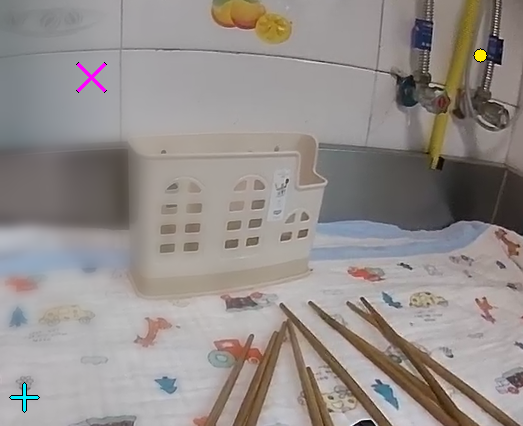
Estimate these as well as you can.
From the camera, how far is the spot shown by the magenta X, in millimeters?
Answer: 466
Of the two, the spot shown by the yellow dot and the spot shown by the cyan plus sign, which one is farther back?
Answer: spot shown by the yellow dot
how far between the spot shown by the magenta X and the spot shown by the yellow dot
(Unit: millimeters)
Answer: 546
